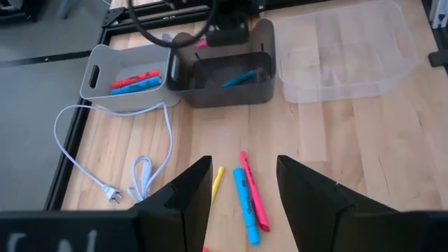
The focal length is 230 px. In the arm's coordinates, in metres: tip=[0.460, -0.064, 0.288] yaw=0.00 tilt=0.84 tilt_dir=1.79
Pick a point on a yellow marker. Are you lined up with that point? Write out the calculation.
Yellow marker: at (218, 183)
Where the gripper would land, going straight down: (274, 220)
Error right in the picture ≈ -0.092 m
Error up in the picture ≈ 0.060 m
Picture right, in the arm's axes = (cos(yaw), sin(yaw)) = (cos(0.00), sin(0.00)) = (1.000, 0.000)
Picture up, in the arm's axes = (-sin(yaw), cos(yaw)) = (0.000, 1.000)
Move = error right × picture right + error up × picture up = -0.092 × (1.000, 0.000) + 0.060 × (0.000, 1.000) = (-0.092, 0.060) m
Target = tip + move = (0.460, -0.064) + (-0.092, 0.060) = (0.368, -0.004) m
Distance to move = √((-0.092)² + 0.060²) = 0.110 m
Lined up (within 0.02 m)? 0.110 ≥ 0.02, so no
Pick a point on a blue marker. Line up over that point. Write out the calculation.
Blue marker: at (245, 211)
Where the gripper would land, going straight down: (274, 220)
Error right in the picture ≈ -0.044 m
Error up in the picture ≈ 0.012 m
Picture right, in the arm's axes = (cos(yaw), sin(yaw)) = (cos(0.00), sin(0.00)) = (1.000, 0.000)
Picture up, in the arm's axes = (-sin(yaw), cos(yaw)) = (0.000, 1.000)
Move = error right × picture right + error up × picture up = -0.044 × (1.000, 0.000) + 0.012 × (0.000, 1.000) = (-0.044, 0.012) m
Target = tip + move = (0.460, -0.064) + (-0.044, 0.012) = (0.416, -0.052) m
Distance to move = √((-0.044)² + 0.012²) = 0.046 m
Already lined up (within 0.02 m)? 0.046 ≥ 0.02, so no
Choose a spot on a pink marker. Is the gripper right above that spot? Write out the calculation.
Pink marker: at (252, 192)
Where the gripper would land, going straight down: (274, 220)
Error right in the picture ≈ -0.032 m
Error up in the picture ≈ 0.041 m
Picture right, in the arm's axes = (cos(yaw), sin(yaw)) = (cos(0.00), sin(0.00)) = (1.000, 0.000)
Picture up, in the arm's axes = (-sin(yaw), cos(yaw)) = (0.000, 1.000)
Move = error right × picture right + error up × picture up = -0.032 × (1.000, 0.000) + 0.041 × (0.000, 1.000) = (-0.032, 0.041) m
Target = tip + move = (0.460, -0.064) + (-0.032, 0.041) = (0.428, -0.023) m
Distance to move = √((-0.032)² + 0.041²) = 0.052 m
Lined up (within 0.02 m)? 0.052 ≥ 0.02, so no
